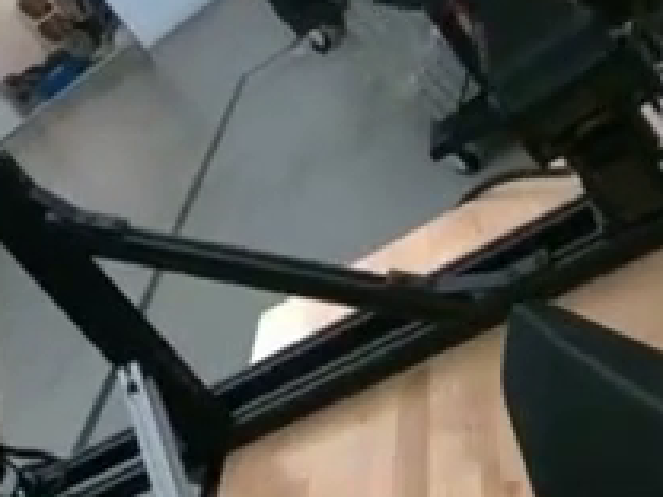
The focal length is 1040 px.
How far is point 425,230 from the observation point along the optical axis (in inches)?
35.49

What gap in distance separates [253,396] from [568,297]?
0.26 metres

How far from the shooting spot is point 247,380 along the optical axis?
0.83m

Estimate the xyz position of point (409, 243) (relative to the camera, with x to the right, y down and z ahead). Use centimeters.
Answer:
(6.2, -0.5, 90.2)

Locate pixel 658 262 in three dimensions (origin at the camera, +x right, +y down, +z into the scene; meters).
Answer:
(0.198, 0.007, 0.688)

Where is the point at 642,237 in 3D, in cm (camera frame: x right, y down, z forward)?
(19.2, -0.9, 69.9)

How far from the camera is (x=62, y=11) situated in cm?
540.6

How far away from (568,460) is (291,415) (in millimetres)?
712

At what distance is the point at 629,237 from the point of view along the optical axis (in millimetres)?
701

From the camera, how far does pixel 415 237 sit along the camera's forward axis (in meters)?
0.90

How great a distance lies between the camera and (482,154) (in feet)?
9.98

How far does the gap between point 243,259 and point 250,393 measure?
148 mm

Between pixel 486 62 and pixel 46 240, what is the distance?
1.081 feet

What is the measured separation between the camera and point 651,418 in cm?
8.6

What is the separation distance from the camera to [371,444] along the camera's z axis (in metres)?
0.72

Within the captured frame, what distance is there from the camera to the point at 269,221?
3.56 metres
